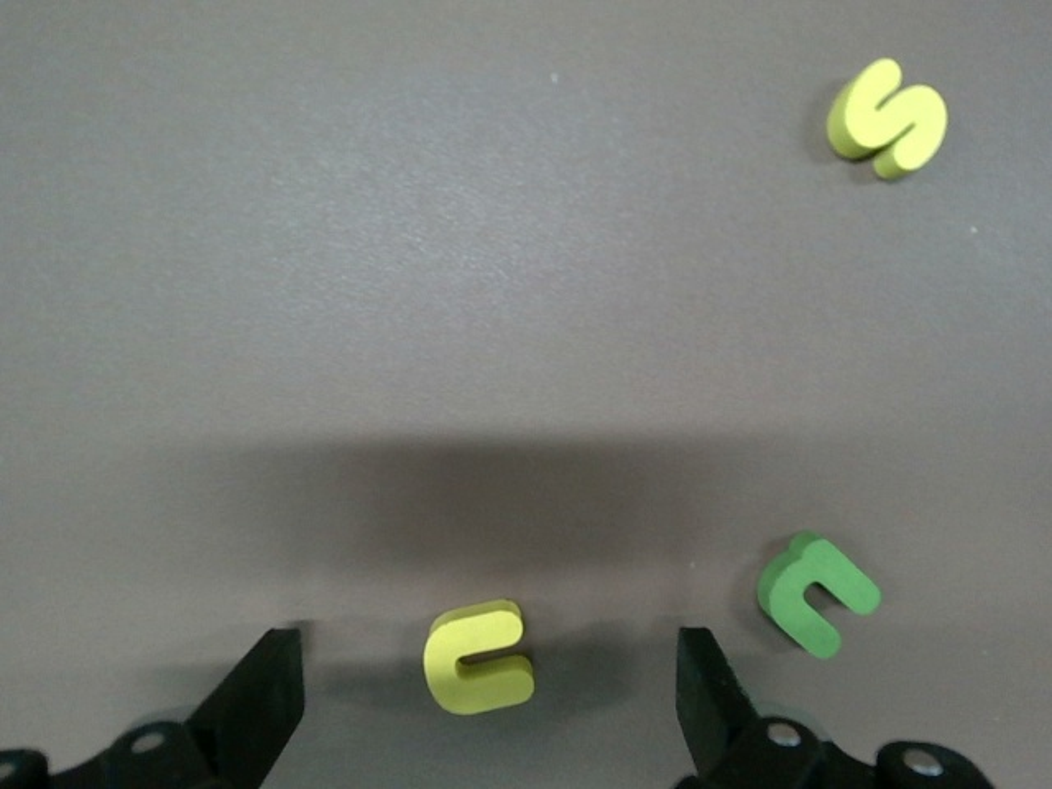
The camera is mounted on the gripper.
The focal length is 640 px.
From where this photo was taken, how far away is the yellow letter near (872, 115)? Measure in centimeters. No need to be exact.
About 14 cm

